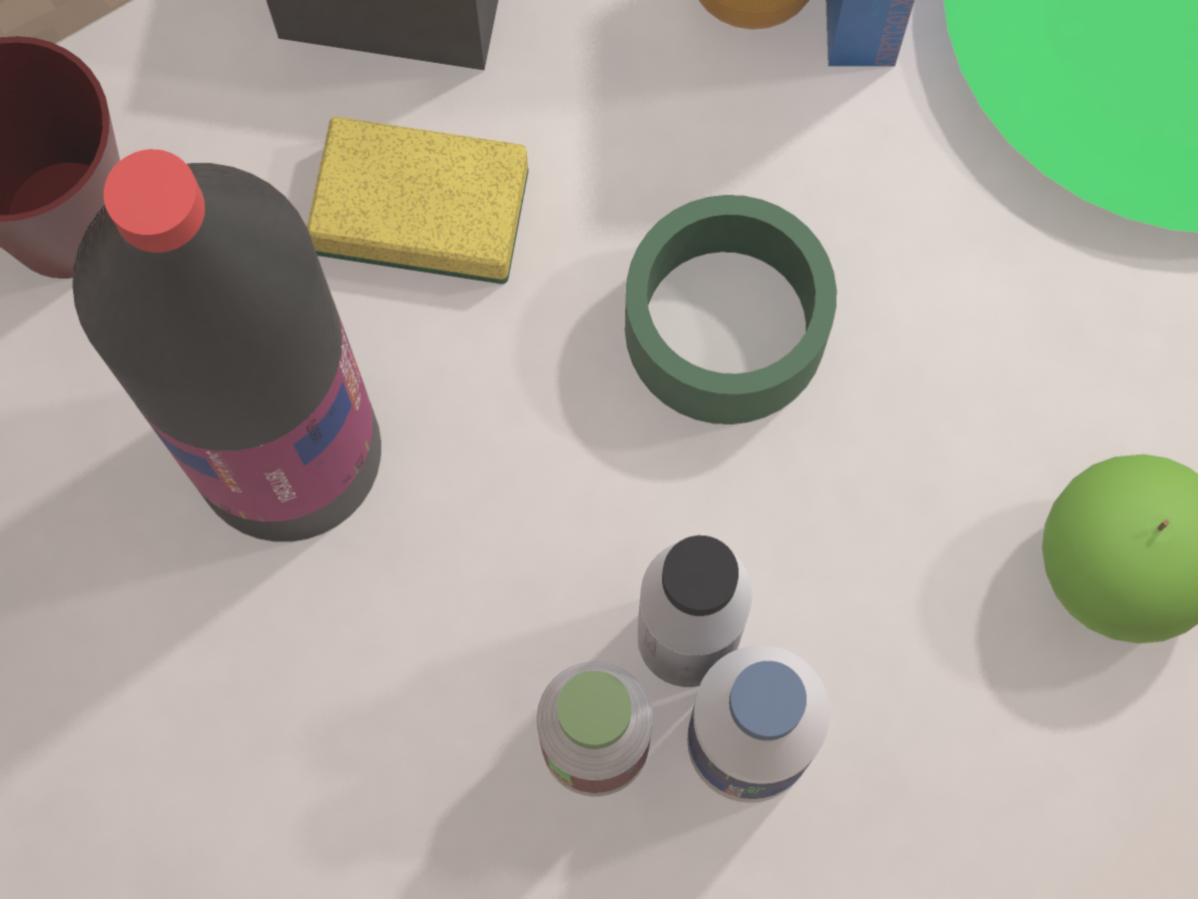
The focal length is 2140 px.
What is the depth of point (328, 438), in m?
0.88
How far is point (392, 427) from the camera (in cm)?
99.7
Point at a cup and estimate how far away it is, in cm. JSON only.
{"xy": [50, 153], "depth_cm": 101.9}
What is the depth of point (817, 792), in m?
0.95
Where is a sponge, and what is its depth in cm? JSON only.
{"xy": [418, 200], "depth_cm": 99.7}
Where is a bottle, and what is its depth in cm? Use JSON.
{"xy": [692, 609], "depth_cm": 83.6}
